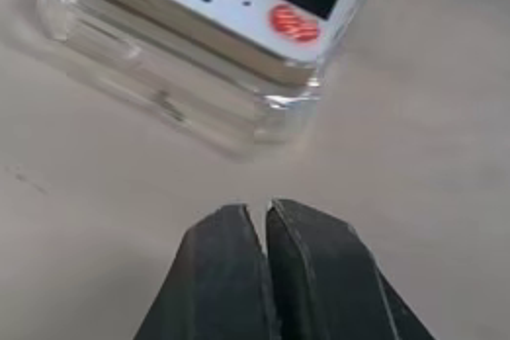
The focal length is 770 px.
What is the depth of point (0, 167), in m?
0.127
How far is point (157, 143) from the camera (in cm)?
14.4
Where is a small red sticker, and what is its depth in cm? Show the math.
Location: (294, 24)
Opposite edges: (269, 12), (317, 35)
Span in pixels = √((317 − 269)² + (35 − 12)²) = 53 px
Actual span ≈ 1.1 cm
Depth = focal length × actual span ÷ span in pixels = 770 × 1.1 ÷ 53 = 16.0 cm
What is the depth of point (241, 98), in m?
0.151
